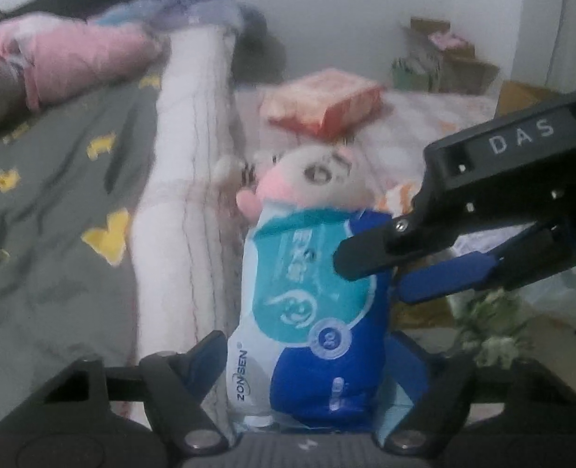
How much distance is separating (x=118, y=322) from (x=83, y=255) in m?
0.073

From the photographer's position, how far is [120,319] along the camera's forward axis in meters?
0.174

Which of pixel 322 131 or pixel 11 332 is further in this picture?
pixel 322 131

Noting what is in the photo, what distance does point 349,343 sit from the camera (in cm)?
16.0

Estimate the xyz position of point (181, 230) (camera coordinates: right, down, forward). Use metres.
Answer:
(-0.073, -0.003, 0.232)

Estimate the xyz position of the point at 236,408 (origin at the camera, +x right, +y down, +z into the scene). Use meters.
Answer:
(-0.027, 0.088, 0.159)

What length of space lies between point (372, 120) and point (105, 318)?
18.08 inches

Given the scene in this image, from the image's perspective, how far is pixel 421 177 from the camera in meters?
0.388

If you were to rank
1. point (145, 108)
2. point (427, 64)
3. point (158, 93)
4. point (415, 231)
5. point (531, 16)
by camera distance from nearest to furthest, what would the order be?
point (415, 231) < point (145, 108) < point (158, 93) < point (531, 16) < point (427, 64)

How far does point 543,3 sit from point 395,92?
1387mm

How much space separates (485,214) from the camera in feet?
0.327

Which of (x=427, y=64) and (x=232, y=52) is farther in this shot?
(x=427, y=64)

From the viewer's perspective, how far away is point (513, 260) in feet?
0.455

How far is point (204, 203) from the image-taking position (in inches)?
10.38

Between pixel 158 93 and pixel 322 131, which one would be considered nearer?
pixel 322 131

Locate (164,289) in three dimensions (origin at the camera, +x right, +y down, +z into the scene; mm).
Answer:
(-72, 32, 192)

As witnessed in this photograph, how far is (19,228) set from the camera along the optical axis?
28.6cm

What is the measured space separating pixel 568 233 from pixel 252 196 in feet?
0.690

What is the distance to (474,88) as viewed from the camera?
60.63 inches

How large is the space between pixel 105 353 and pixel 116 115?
0.442m

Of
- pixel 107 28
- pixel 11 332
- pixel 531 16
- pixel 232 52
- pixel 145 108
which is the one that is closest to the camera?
pixel 11 332

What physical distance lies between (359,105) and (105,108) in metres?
0.426

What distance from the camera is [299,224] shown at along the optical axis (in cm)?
19.9
